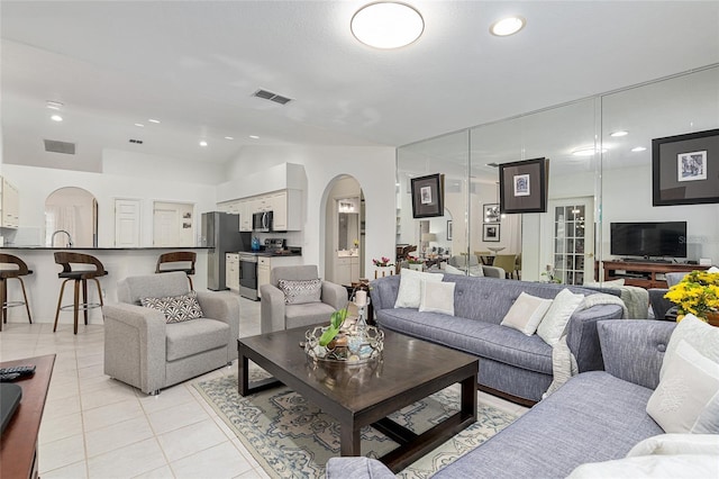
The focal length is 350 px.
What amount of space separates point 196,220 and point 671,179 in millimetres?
9213

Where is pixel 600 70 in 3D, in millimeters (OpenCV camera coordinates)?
(1886, -1323, 2709)

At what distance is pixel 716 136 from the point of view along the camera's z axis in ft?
8.70

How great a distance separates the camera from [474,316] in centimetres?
350

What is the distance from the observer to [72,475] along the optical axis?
180 cm

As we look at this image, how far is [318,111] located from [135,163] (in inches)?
265

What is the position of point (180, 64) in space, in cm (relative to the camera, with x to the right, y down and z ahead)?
(-144, -140, 277)

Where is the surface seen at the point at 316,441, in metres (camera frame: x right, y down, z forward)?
(-0.26, 1.23, 2.11)

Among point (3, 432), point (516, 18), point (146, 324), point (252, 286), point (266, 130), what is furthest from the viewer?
point (252, 286)

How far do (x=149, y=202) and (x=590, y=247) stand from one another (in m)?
8.88

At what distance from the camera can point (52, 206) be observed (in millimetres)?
9023

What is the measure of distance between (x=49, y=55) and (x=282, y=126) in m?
2.56

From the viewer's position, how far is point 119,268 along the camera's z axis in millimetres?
4594

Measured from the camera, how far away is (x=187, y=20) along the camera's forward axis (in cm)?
218

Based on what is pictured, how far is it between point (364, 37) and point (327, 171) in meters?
4.07

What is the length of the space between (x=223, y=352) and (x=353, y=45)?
2755 mm

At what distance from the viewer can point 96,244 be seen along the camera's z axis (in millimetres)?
8312

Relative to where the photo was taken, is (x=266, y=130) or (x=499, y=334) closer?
(x=499, y=334)

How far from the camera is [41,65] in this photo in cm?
359

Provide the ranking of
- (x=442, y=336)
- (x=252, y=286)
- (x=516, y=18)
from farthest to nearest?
(x=252, y=286)
(x=442, y=336)
(x=516, y=18)

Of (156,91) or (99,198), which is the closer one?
(156,91)

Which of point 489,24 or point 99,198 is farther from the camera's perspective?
point 99,198

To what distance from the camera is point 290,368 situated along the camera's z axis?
2.13 m
